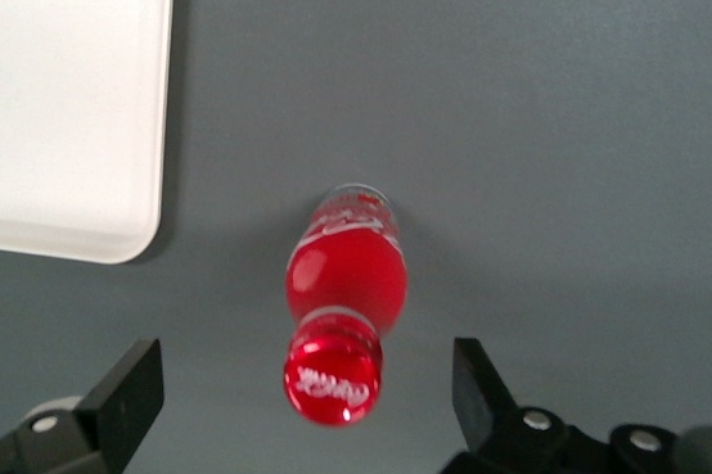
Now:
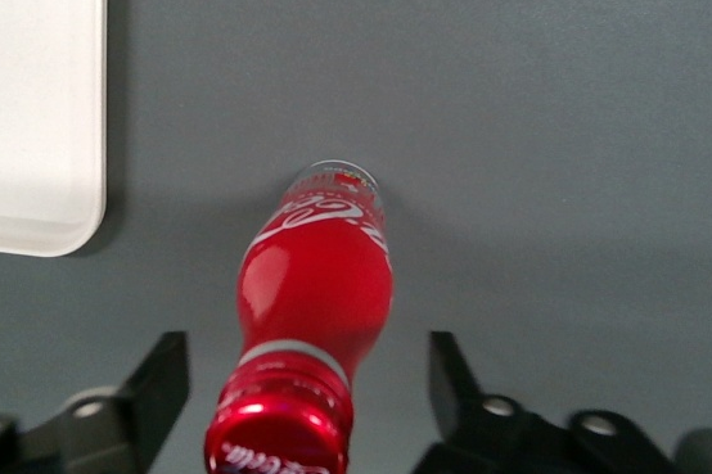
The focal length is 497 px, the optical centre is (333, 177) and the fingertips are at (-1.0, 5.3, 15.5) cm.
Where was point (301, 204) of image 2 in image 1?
[334, 217]
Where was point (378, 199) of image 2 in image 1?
[393, 217]
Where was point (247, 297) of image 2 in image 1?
[296, 286]
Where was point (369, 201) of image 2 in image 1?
[387, 217]
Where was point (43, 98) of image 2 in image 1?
[111, 128]
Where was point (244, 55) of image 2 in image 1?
[281, 95]
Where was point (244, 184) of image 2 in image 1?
[278, 203]
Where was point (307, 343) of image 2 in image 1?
[351, 309]
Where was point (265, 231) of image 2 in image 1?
[307, 237]
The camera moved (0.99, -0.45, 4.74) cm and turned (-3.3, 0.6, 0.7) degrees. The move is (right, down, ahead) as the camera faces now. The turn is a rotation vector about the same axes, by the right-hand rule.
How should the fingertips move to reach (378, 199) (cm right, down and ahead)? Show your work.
Match in image 1: (393, 217)
Lens distortion: small
With the camera's turn undone = (393, 217) rotated by (3.3, -0.6, -0.7) degrees = (388, 188)
Parallax in y = 188 − 199 = -11 px
Pixels from centre = 188 − 177 = 11 px
Depth = (focal length × move down − pixels from centre × move ahead) ÷ parallax = (497 × (-0.45) − 11 × 4.74) ÷ (-11) = (-223.65 − 52.14) ÷ (-11) = -275.79 ÷ (-11) = 25.1 cm
Right of the camera = (x − centre x) × depth ÷ focal length = (378 − 333) × 25.1 ÷ 497 = 2.3 cm
Down from the camera = (y − centre y) × depth ÷ focal length = (199 − 177) × 25.1 ÷ 497 = 1.1 cm
Offset = (right, down, depth) − fingertips = (2.3, 1.1, 25.1) − (-1.0, 5.3, 15.5) = (3.3, -4.2, 9.6) cm
Between the fingers? no
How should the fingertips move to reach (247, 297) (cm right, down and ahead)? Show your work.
Match in image 1: (296, 286)
Lens distortion: small
With the camera's turn undone = (296, 286) rotated by (3.3, -0.6, -0.7) degrees = (292, 257)
Parallax in x = 292 − 247 = 45 px
Pixels from centre = 292 − 333 = -41 px
Depth = (focal length × move right − pixels from centre × move ahead) ÷ parallax = (497 × 0.99 − (-41) × 4.74) ÷ 45 = (492.03 − (-194.34)) ÷ 45 = 686.37 ÷ 45 = 15.3 cm
Right of the camera = (x − centre x) × depth ÷ focal length = (247 − 333) × 15.3 ÷ 497 = -2.6 cm
Down from the camera = (y − centre y) × depth ÷ focal length = (297 − 177) × 15.3 ÷ 497 = 3.7 cm
Offset = (right, down, depth) − fingertips = (-2.6, 3.7, 15.3) − (-1.0, 5.3, 15.5) = (-1.6, -1.6, -0.2) cm
Between the fingers? maybe
